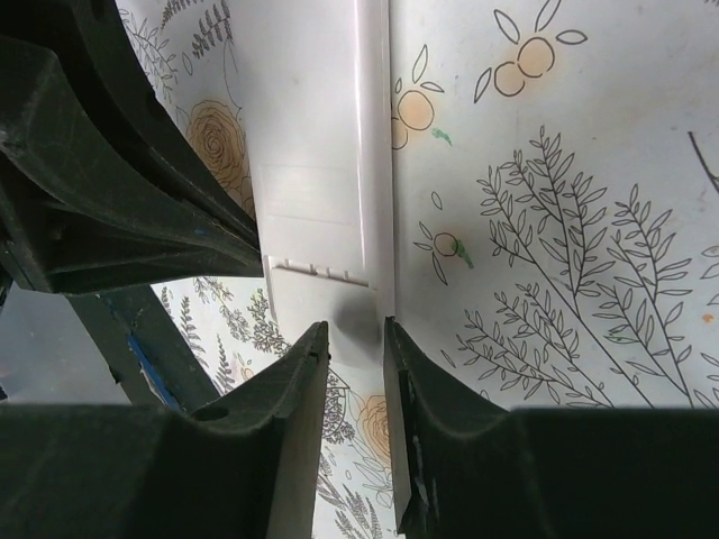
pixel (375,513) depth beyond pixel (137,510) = 18 cm
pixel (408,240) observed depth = 15 cm
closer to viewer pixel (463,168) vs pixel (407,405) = pixel (407,405)
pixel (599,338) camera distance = 13 cm
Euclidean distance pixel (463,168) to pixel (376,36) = 4 cm
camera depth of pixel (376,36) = 12 cm
